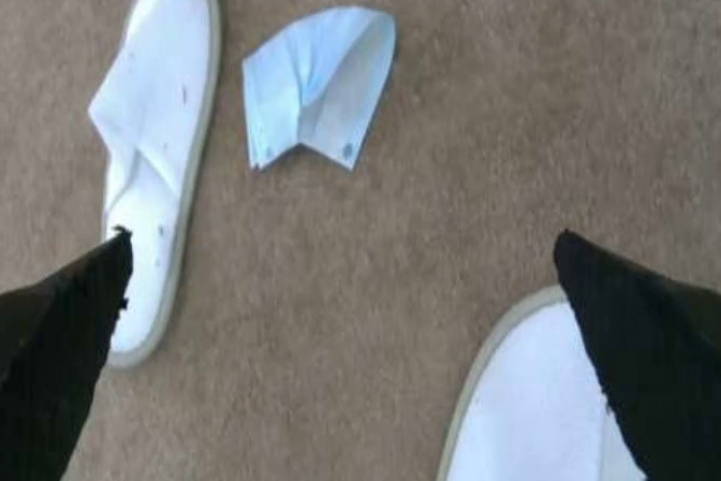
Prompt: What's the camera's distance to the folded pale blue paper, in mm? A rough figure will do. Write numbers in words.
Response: Three hundred sixty-eight millimetres

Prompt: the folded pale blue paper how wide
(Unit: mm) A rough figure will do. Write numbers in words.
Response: One hundred eight millimetres

